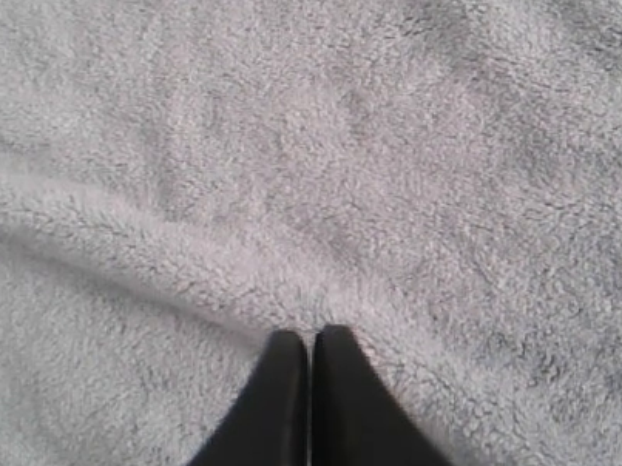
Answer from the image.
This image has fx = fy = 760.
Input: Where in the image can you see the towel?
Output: (358, 74)
